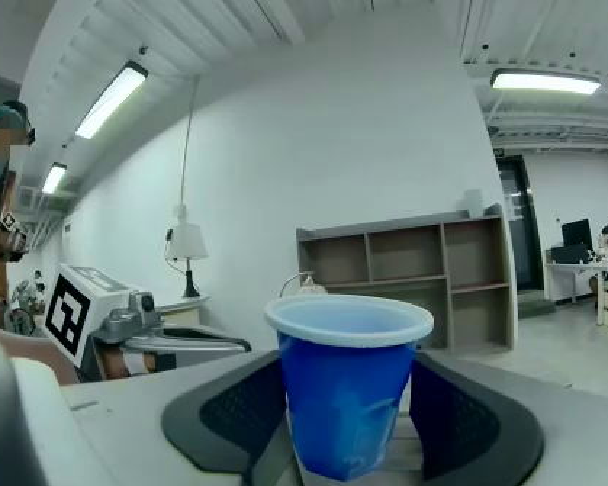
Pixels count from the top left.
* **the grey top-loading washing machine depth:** Not in view.
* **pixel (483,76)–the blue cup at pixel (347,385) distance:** 2595 mm.
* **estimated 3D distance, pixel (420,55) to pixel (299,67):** 773 mm.
